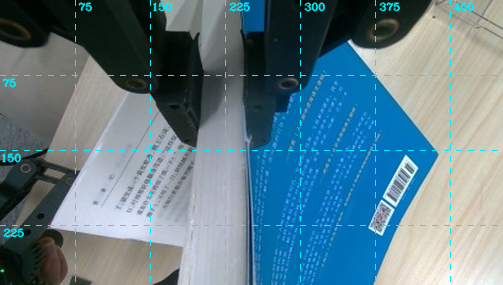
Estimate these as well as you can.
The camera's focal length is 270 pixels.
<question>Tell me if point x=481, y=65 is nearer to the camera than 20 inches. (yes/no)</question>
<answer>Yes.</answer>
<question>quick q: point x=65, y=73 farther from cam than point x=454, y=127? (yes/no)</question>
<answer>Yes.</answer>
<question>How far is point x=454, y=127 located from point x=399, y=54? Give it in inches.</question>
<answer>It's about 3.6 inches.</answer>
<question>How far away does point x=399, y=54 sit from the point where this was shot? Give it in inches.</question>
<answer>It's roughly 10.1 inches from the lens.</answer>
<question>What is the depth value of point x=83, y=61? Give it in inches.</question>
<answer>It's about 13.3 inches away.</answer>
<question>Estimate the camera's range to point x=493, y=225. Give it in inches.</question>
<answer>Approximately 10.7 inches.</answer>
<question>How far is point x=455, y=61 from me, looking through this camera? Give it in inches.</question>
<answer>10.1 inches.</answer>
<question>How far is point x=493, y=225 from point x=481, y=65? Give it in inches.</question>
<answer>Looks like 6.5 inches.</answer>
